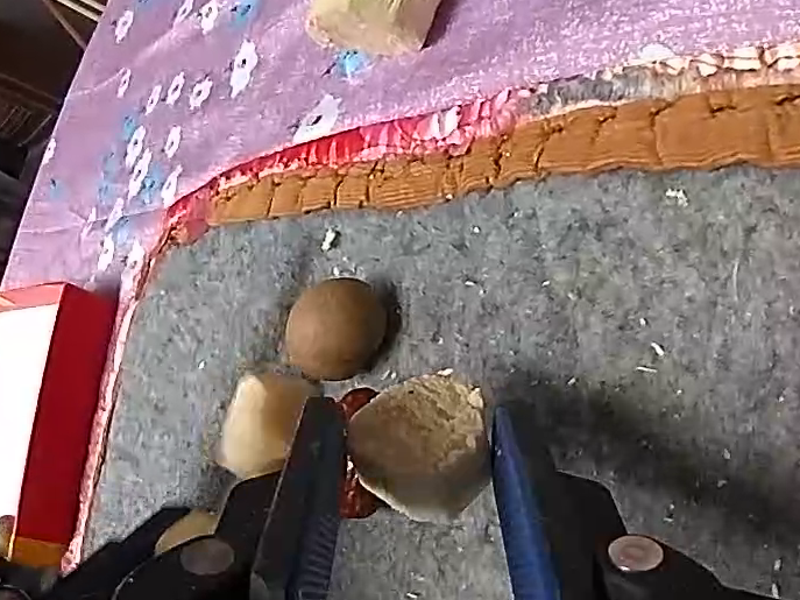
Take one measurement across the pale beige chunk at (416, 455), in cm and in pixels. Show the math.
True size: about 2.5 cm
Edges: (414, 377), (418, 519)
Size in pixels = sqrt((418 - 414)^2 + (519 - 377)^2) = 142 px
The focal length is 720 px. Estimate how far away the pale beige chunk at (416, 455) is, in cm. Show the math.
Distance = focal length * true size / size in pixels = 720 * 2.5 / 142 = 12.7 cm
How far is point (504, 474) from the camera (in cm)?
10.4
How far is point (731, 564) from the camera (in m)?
0.10
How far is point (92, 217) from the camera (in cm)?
40.0
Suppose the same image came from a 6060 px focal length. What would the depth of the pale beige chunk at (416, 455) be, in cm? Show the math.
Distance = focal length * true size / size in pixels = 6060 * 2.5 / 142 = 106.7 cm
